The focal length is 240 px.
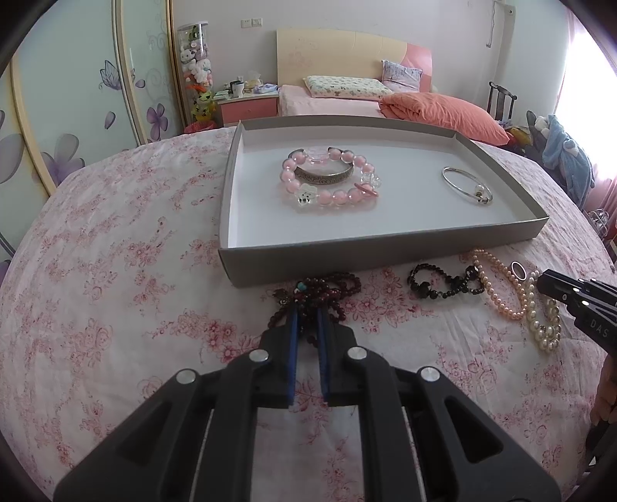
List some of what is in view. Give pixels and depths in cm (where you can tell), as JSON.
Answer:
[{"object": "floral bedsheet", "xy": [116, 270], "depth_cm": 14.6}, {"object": "bronze cuff bangle", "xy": [326, 173]}, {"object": "dark red bead strand", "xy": [328, 287]}, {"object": "grey cardboard tray", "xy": [386, 252], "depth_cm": 13.9}]

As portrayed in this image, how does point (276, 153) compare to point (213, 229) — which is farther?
point (276, 153)

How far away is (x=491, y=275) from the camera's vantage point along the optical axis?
15.4 cm

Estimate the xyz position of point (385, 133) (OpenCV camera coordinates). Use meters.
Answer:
(0.107, -0.163, 0.284)

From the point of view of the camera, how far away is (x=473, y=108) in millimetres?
945

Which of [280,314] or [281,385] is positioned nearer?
[281,385]

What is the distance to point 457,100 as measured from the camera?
38.60 inches

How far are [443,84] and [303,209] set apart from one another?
9.283 ft

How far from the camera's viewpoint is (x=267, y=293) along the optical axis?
5.61 inches

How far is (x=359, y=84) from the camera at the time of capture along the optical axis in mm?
1483

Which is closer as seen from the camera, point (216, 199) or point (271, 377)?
point (271, 377)

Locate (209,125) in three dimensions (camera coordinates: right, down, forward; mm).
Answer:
(-782, -1006, 1582)

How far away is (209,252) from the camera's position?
161 millimetres

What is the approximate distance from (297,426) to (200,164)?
269 mm

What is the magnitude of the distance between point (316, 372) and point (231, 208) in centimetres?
12.1

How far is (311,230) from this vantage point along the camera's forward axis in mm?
176

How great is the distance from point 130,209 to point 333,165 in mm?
215

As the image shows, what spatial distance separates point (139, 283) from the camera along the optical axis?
0.461 ft
